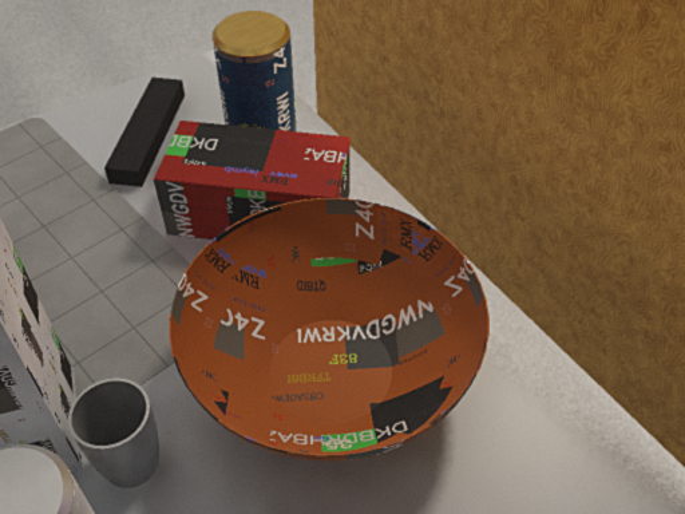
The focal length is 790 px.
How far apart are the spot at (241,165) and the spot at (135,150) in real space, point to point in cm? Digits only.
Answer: 14
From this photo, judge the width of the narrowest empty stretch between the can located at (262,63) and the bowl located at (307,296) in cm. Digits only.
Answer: 13
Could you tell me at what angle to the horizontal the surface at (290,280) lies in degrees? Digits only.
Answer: 43
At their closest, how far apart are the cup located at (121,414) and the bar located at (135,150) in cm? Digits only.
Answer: 25
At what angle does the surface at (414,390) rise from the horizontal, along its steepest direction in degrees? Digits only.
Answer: 40
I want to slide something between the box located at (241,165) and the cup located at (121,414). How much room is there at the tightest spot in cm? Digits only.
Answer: 18
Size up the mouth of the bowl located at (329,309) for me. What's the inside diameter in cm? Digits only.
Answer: 21
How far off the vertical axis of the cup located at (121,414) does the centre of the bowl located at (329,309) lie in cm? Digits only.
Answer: 15
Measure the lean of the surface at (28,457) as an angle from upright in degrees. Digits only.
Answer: 89
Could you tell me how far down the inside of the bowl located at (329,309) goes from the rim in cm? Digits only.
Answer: 7
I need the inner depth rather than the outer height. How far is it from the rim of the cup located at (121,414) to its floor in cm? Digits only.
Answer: 6
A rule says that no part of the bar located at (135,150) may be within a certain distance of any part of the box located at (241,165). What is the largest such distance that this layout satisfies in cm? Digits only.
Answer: 4
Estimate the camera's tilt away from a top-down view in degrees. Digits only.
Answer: 41
